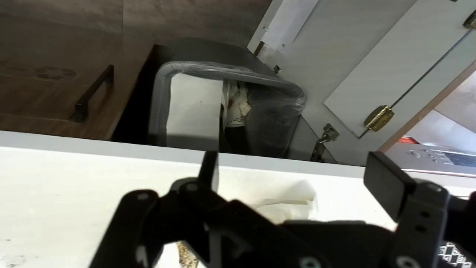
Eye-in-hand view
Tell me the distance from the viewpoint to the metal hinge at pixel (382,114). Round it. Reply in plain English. Roughly 53 centimeters.
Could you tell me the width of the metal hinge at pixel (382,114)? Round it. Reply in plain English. 4 centimeters
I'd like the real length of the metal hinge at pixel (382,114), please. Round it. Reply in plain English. About 5 centimeters.
